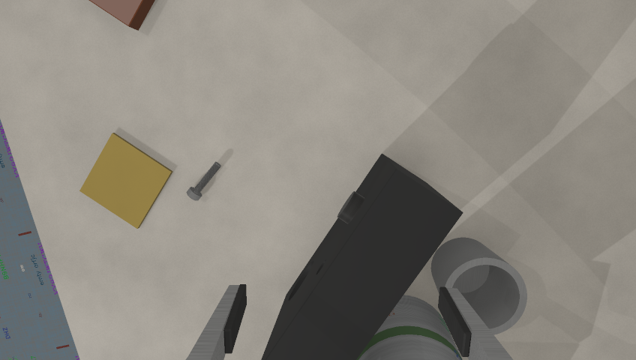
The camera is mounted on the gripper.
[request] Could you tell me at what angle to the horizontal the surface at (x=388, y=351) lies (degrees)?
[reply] 90
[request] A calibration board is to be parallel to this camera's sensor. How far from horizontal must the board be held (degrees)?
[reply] 9
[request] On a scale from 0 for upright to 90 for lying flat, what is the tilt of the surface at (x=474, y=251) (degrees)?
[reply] 2
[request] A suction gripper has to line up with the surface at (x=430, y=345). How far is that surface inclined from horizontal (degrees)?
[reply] 90
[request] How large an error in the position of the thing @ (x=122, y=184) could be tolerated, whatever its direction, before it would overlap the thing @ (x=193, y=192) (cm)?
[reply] 1.6
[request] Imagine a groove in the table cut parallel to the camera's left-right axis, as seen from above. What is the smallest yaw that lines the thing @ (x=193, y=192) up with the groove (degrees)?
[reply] 50
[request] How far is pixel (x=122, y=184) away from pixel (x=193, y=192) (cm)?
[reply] 5.1
